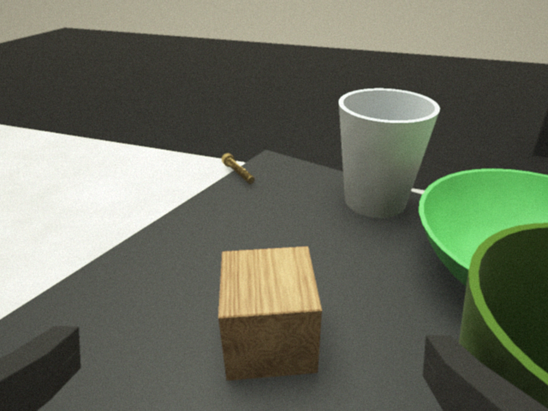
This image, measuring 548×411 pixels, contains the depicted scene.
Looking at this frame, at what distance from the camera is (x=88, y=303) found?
0.889 feet

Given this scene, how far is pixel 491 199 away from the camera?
0.320m

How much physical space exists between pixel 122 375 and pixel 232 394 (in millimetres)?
61

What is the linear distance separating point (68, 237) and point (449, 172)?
209.5 cm

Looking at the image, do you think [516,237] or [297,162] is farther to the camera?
[297,162]

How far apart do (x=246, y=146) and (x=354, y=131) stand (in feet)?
7.030

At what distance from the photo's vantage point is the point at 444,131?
2.573m

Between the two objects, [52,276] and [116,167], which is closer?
[52,276]

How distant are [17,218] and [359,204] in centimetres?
28.5

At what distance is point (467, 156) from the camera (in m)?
2.281

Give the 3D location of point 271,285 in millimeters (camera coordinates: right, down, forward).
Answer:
(-1, 40, 212)

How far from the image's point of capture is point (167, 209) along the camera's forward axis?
365mm

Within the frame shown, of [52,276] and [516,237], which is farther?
[52,276]

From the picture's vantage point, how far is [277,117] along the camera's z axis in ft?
9.179

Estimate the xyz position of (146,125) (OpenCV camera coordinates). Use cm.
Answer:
(-81.0, -51.2, 270.9)

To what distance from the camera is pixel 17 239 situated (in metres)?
0.333

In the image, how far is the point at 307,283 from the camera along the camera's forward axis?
212 mm

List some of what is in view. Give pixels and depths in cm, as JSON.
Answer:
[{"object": "cup", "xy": [383, 147], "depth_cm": 30.2}, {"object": "bolt", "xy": [236, 168], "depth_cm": 40.4}, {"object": "block", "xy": [269, 313], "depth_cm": 19.6}]
